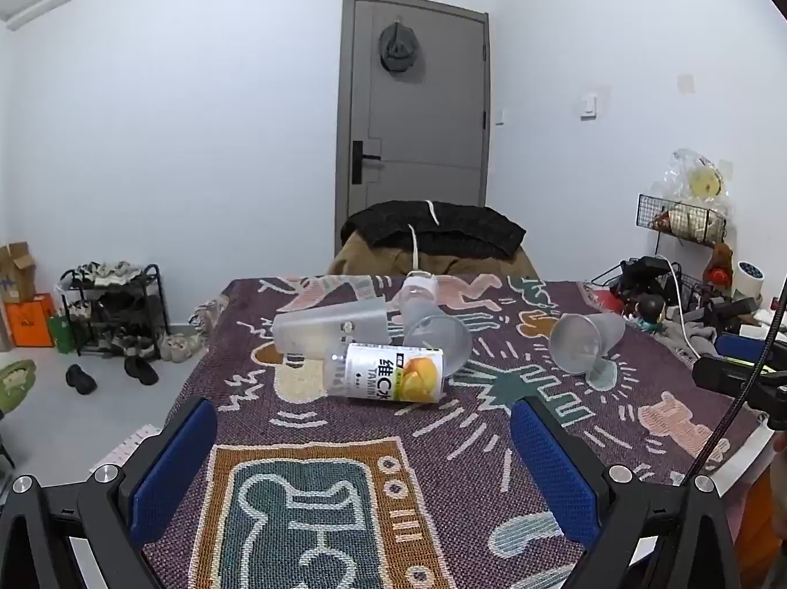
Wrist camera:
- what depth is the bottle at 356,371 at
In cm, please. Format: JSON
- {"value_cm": 36.4}
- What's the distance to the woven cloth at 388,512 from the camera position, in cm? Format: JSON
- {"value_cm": 24.4}
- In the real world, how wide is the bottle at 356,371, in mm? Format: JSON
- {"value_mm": 60}
